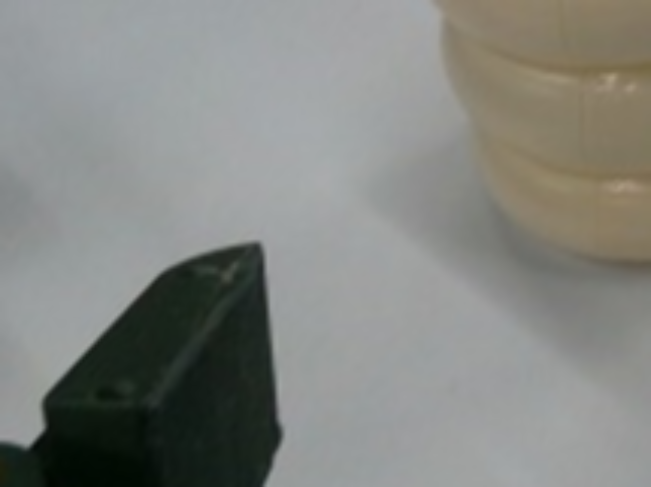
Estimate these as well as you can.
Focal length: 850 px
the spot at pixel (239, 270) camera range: 10 centimetres
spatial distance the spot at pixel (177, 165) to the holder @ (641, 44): 20 centimetres
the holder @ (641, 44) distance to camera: 17 centimetres
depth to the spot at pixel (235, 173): 31 centimetres
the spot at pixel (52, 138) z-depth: 37 centimetres
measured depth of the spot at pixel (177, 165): 33 centimetres
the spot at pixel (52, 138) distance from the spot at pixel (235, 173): 10 centimetres
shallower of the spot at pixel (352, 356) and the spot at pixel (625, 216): the spot at pixel (625, 216)
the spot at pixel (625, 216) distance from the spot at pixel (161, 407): 16 centimetres
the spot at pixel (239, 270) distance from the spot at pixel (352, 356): 14 centimetres
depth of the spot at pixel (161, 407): 7 centimetres
